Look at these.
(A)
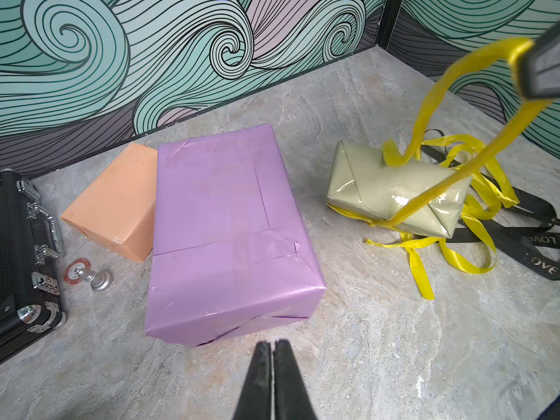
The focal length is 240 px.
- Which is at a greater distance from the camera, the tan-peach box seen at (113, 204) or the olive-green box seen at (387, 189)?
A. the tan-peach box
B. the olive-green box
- A.
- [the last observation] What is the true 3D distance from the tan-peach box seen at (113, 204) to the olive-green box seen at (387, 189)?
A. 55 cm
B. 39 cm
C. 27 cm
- B.
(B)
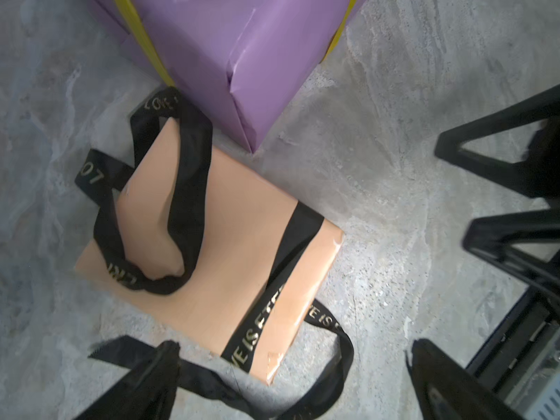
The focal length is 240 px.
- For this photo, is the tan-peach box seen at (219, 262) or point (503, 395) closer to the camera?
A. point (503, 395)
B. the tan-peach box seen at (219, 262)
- B.
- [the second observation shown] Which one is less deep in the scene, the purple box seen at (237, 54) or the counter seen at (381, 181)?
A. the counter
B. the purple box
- B.
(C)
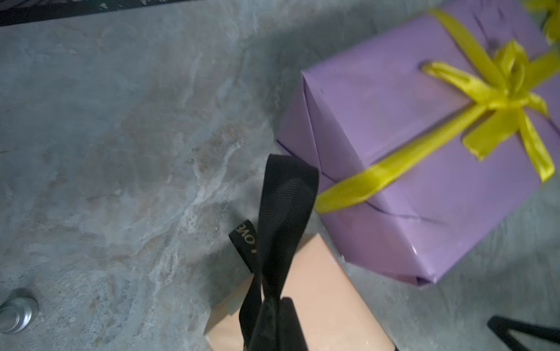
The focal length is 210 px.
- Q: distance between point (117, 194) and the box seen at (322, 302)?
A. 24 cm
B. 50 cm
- A.
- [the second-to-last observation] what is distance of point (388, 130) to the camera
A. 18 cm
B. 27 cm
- B.
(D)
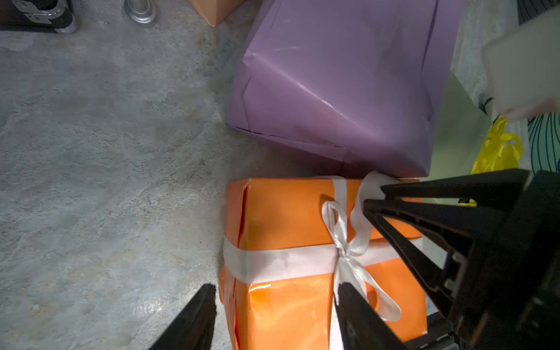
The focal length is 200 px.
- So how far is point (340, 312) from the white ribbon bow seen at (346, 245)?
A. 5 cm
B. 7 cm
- B.
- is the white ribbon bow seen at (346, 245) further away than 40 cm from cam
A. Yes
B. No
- B.
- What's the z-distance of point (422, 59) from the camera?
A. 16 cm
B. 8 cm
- A.
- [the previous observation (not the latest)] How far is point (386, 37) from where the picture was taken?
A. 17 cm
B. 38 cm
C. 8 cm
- A.
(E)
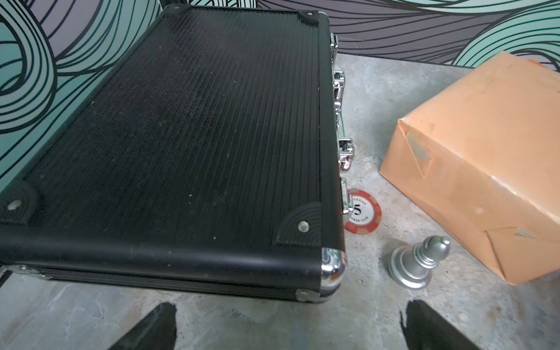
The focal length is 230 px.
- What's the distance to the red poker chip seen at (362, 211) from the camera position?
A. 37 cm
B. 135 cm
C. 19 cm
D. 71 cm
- C.
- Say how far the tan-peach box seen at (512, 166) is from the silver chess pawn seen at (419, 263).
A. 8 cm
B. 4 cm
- A.
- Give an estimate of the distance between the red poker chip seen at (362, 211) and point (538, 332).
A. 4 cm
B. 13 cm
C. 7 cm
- B.
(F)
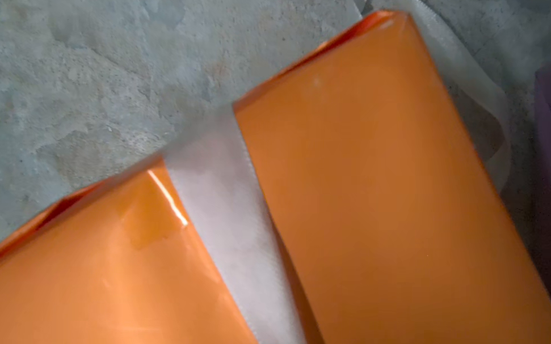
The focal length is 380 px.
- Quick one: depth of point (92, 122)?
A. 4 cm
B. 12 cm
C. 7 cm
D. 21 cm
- D.
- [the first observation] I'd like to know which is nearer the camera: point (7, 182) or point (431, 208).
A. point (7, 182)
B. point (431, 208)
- B.
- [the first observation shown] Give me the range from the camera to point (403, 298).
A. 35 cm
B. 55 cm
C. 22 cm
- A.
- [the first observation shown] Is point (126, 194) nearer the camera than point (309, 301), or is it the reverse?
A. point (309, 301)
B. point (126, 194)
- A.
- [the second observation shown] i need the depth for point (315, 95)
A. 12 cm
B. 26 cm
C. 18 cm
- B.
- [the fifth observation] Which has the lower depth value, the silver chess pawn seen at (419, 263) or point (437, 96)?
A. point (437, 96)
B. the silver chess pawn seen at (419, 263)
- B.
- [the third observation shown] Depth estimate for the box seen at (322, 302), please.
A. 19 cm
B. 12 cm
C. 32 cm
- A.
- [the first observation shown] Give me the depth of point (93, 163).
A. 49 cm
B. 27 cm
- A.
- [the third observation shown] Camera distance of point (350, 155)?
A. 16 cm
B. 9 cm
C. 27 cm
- A.
